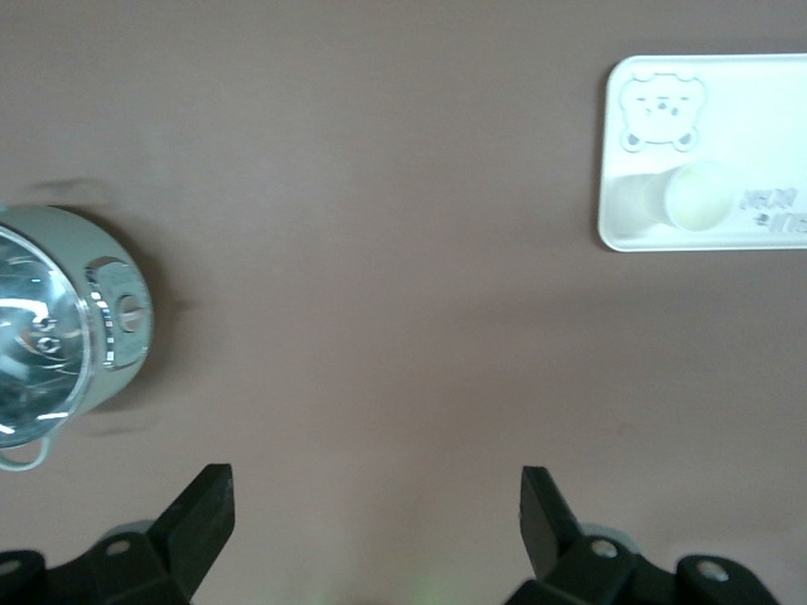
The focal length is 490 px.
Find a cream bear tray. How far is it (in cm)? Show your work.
Pixel: (704, 145)
Edges: (702, 56), (702, 248)
Size in pixels = 248 - 56 = 192 px
Actual size ≈ 22.2 cm
Distance from the camera = focal length * actual size / size in pixels = 490 * 22.2 / 192 = 56.7 cm
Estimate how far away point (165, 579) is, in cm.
10.0
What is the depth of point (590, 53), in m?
0.56
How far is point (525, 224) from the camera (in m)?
0.60
